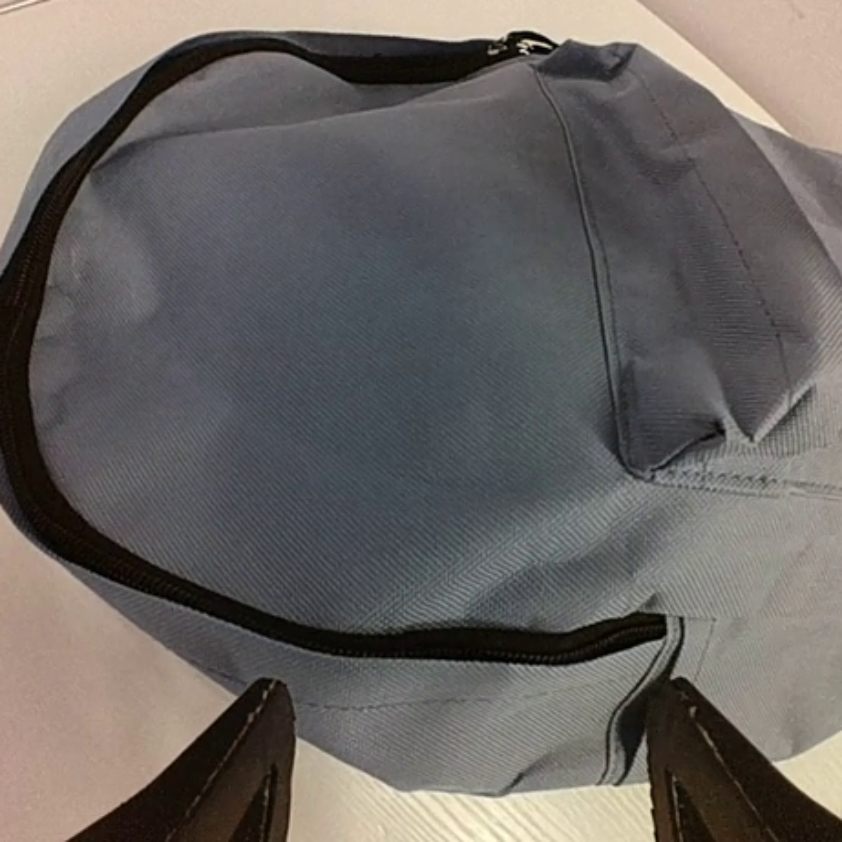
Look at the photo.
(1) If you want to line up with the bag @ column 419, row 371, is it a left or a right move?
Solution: Easy: left.
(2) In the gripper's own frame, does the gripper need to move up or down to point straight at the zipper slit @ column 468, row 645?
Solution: Move the gripper down.
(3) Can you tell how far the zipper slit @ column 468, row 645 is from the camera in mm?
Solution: About 131 millimeters.
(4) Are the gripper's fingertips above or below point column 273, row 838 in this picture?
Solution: The gripper's fingertips appear above point column 273, row 838 in the picture.
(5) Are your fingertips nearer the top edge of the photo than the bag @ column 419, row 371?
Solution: No.
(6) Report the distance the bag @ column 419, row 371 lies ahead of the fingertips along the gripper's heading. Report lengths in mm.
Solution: 82 millimeters along the approach axis.
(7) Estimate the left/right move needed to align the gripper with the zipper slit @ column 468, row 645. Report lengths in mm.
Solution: 3 millimeters left, more or less.
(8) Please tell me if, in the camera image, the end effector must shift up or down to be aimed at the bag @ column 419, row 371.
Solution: Up from the camera's view.
